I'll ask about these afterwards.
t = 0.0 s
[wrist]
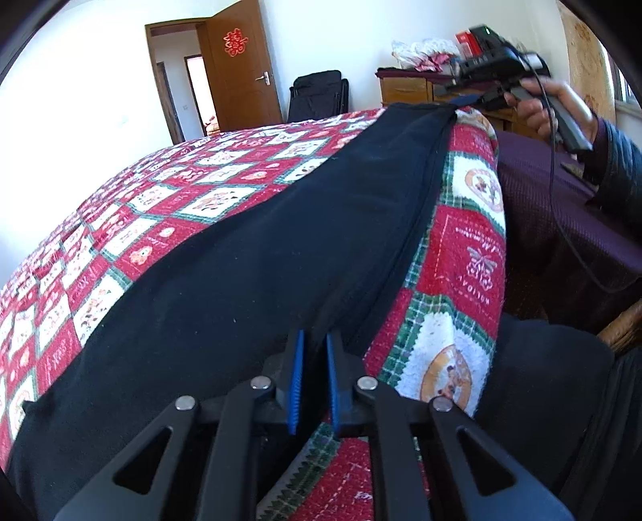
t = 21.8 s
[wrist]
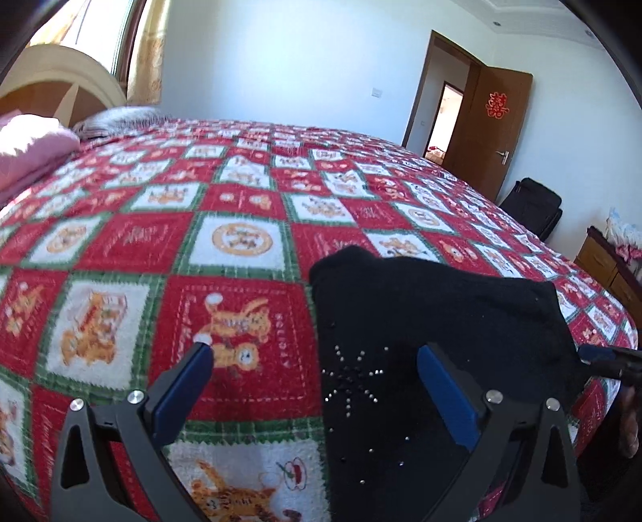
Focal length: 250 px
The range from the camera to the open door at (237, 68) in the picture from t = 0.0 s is 1826 mm.
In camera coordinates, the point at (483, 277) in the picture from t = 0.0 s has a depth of 160 mm.
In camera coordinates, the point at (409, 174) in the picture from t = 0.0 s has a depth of 214 mm.
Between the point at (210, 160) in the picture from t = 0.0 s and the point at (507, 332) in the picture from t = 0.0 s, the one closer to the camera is the point at (507, 332) in the picture from t = 0.0 s.
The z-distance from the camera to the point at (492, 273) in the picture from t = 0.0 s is 163 mm.
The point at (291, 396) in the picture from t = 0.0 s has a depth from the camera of 74 mm.
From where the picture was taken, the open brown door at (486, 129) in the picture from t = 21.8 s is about 1832 mm away.
